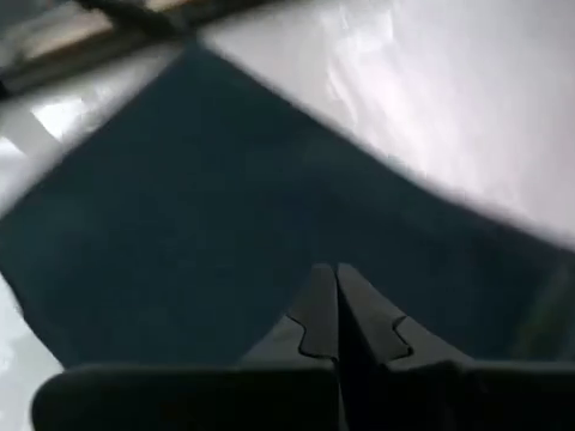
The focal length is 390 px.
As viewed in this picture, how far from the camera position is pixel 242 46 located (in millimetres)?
420

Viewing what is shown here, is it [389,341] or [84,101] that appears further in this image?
[84,101]

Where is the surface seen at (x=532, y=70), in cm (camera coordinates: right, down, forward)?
(19.5, -11.6, 30.1)

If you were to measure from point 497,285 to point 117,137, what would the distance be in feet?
1.010

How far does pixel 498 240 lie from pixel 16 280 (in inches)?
13.04

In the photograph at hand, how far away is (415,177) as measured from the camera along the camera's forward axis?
10.53 inches

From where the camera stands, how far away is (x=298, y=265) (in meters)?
0.238

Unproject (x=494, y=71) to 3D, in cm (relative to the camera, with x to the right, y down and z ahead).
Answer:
(16.9, -11.8, 31.1)

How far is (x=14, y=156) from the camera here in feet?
1.318

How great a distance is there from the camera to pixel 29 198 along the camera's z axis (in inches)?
12.75

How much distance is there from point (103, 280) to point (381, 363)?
0.815 ft

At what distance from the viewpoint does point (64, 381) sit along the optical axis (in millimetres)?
35

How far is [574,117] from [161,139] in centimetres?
31.2

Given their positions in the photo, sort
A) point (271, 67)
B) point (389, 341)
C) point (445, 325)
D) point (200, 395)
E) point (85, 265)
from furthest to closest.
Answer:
point (271, 67), point (85, 265), point (445, 325), point (389, 341), point (200, 395)

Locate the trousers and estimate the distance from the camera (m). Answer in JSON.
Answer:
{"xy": [209, 205], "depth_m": 0.278}

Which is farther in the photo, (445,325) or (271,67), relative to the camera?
(271,67)

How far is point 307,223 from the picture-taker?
0.256m

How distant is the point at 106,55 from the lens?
1.479ft
